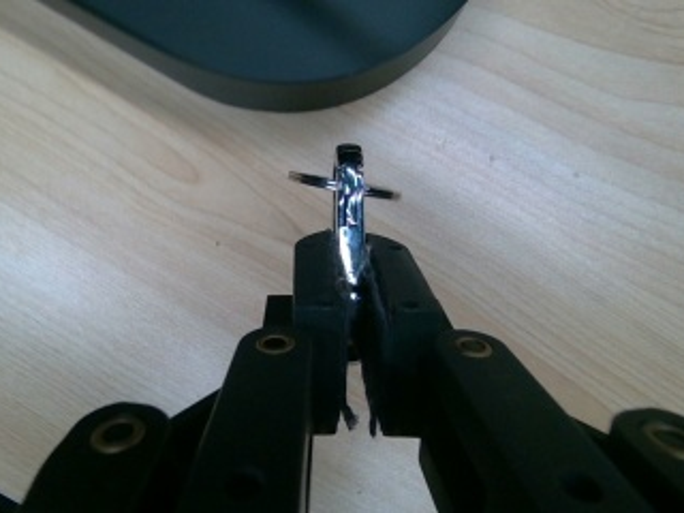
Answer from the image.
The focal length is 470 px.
Is it more than 0.4 m from the camera to the point at <415, 460>?
No
Depth of the point at <169, 84> from the viewer?
0.167 m
Between the point at <116, 274> and the point at <507, 246>, how far is it?
0.145 m
For this image, determine the depth of the point at <63, 372>.
0.161 m
Need to know the nearer one: the point at <353, 231> or the point at <244, 238>.
The point at <353, 231>
Estimate the distance between the camera and the point at <116, 274>.
0.164 m
The point at <507, 246> — depth?
0.178 m
How far is it from the point at <244, 238> over to the point at <63, 372>?
0.082 m
